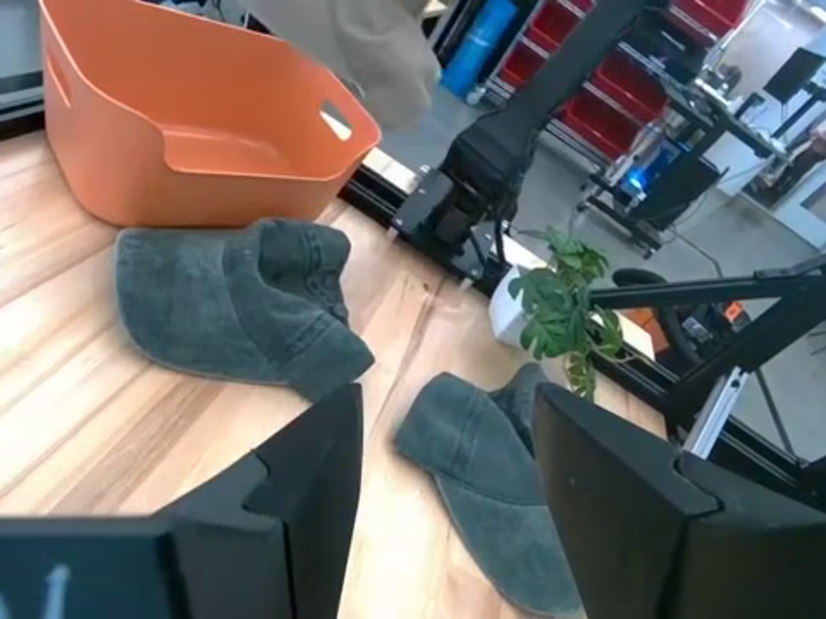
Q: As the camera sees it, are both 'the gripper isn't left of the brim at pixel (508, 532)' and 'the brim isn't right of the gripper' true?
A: no
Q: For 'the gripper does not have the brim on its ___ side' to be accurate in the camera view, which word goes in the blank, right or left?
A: left
